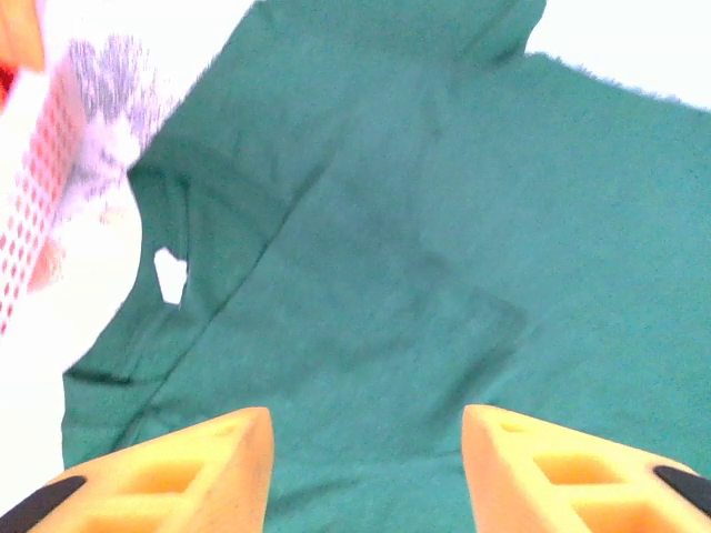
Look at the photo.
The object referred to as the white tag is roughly 1.3 inches long.
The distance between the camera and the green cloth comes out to 12.8 inches.
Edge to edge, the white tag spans 0.8 inches.
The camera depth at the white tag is 11.3 inches.
